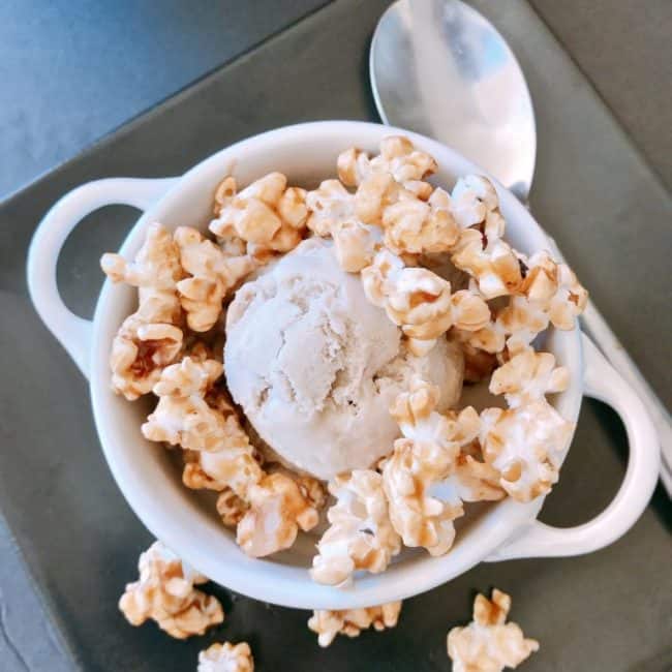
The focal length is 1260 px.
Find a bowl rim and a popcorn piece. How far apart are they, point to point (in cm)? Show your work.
Bowl rim: at (276, 572), depth ≈ 29.4 cm
Popcorn piece: at (425, 467), depth ≈ 27.1 cm
Gap across the image ≈ 4.3 cm
Depth gap = 29.4 - 27.1 = 2.3 cm
Straight-line distance = sqrt(gap across the image^2 + depth gap^2) = sqrt(4.3^2 + 2.3^2) = 4.9 cm
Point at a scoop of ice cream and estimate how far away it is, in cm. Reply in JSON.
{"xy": [324, 363], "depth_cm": 28.7}
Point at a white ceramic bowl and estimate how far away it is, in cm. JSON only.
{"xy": [157, 467], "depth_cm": 30.6}
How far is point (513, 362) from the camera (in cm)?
28.6
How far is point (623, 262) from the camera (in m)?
0.348
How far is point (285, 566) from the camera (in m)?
0.299
